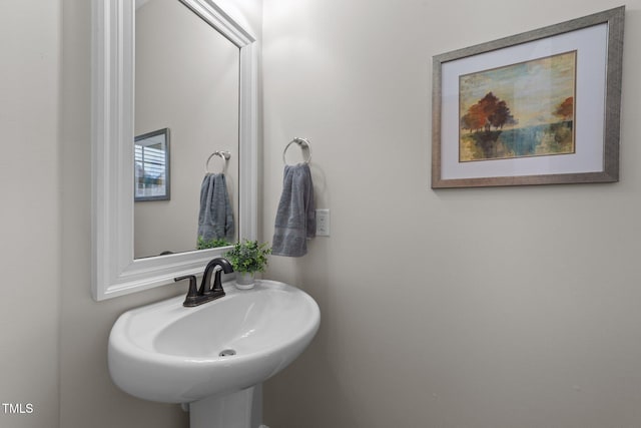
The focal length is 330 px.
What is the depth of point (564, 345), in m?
0.809
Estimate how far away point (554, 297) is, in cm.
81.7
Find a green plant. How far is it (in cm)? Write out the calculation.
Position in the image: (248, 256)
Endpoints: (224, 256), (270, 253)
Apparent size = √((270 − 224)² + (256 − 253)²) = 46 px
True size ≈ 14.9 cm
Depth = focal length × true size ÷ apparent size = 330 × 14.9 ÷ 46 = 106.9 cm
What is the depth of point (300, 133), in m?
1.149
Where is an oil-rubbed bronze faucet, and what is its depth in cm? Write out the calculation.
Position in the image: (206, 283)
Endpoints: (182, 305), (228, 261)
Apparent size = √((228 − 182)² + (305 − 261)²) = 64 px
True size ≈ 18.4 cm
Depth = focal length × true size ÷ apparent size = 330 × 18.4 ÷ 64 = 94.9 cm
